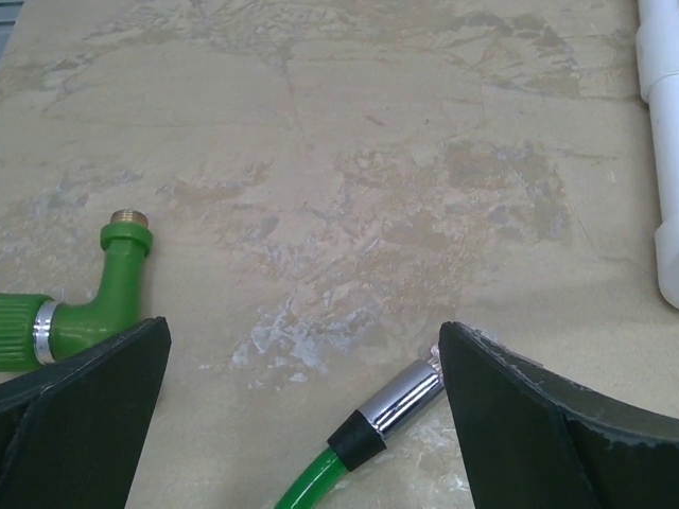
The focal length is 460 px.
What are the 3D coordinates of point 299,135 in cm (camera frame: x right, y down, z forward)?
(-2.8, -8.1, 31.1)

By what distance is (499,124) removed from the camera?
32.1 centimetres

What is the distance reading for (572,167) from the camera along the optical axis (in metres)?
0.302

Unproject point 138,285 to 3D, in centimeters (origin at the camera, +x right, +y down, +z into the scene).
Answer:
(-10.6, 1.6, 23.6)

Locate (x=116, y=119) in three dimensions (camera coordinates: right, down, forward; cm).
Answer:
(-15.8, -9.5, 31.6)

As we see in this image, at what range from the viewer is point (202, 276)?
255mm

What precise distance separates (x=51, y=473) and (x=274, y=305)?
0.166 meters

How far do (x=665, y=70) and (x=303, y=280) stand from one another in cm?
28.1

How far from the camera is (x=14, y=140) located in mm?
305

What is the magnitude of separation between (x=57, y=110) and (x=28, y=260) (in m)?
0.125

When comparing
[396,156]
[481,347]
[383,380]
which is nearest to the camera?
[481,347]

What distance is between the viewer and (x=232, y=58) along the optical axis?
0.351 m

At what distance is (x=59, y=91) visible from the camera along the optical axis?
0.330 metres

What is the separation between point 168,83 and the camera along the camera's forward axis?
33.6 cm

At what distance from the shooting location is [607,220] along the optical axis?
0.922 feet

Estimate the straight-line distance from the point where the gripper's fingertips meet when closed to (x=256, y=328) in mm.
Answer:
99

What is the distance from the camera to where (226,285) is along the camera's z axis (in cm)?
25.2

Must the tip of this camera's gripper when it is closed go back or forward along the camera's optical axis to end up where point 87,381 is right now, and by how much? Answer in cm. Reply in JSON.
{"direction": "back", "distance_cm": 5.3}

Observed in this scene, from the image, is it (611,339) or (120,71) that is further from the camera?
(120,71)

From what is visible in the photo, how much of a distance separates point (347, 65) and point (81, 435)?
0.321m

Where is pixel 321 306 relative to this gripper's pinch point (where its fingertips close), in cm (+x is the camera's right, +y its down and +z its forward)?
(0.3, 0.3, 10.0)

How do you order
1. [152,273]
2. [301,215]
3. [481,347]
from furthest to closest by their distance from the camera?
[301,215]
[152,273]
[481,347]

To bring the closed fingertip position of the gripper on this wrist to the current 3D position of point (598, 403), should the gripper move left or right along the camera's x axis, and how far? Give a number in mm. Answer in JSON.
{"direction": "right", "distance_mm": 60}

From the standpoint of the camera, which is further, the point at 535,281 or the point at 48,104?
the point at 48,104

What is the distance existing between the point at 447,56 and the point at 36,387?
13.98 inches

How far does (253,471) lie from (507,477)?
143 millimetres

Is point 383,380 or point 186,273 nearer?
point 383,380
